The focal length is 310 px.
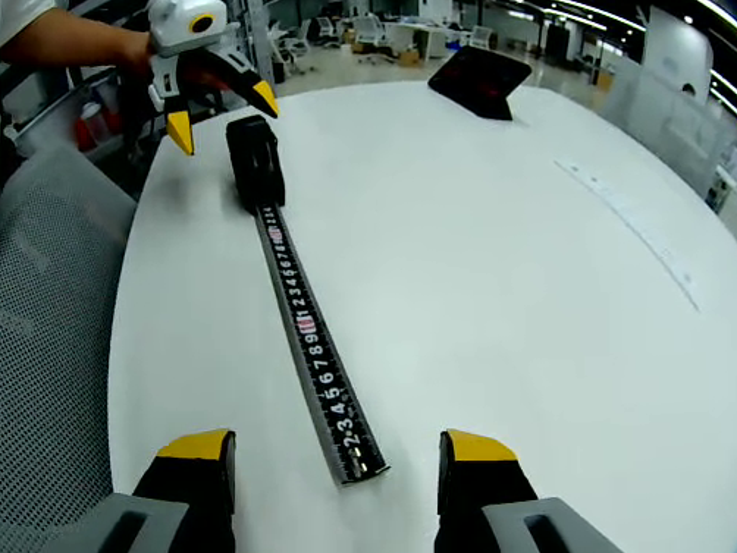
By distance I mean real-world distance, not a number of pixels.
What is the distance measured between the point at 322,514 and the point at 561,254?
0.28 meters

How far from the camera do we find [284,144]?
0.41m

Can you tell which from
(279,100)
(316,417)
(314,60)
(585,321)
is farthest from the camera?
(314,60)

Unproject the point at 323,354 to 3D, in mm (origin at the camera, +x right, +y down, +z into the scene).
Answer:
(-26, 47, 181)

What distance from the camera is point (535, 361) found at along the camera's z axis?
18.7 centimetres

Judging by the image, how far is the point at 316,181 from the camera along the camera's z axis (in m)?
0.33

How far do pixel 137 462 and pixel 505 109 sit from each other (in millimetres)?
688

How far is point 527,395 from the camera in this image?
17.2 centimetres

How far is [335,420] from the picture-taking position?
0.15 m

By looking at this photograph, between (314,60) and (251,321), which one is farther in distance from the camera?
(314,60)

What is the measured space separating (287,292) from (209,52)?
11.38 inches

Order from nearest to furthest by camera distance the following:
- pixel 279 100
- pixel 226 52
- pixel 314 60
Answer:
pixel 226 52 → pixel 279 100 → pixel 314 60

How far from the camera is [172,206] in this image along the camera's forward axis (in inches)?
12.54

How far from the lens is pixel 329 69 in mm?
3292

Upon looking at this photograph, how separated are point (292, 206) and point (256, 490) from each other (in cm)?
25.8

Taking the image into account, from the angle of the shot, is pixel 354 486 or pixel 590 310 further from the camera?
pixel 590 310

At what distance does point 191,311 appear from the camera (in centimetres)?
20.9

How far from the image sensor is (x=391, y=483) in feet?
0.47

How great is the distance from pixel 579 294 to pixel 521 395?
0.11 meters

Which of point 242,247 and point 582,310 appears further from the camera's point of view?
point 242,247

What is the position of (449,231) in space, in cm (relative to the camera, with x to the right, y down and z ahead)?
(7.2, -4.0, 26.5)

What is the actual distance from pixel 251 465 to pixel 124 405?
0.355 ft

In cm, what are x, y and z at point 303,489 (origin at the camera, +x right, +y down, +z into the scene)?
(-3.3, 11.6, 13.8)
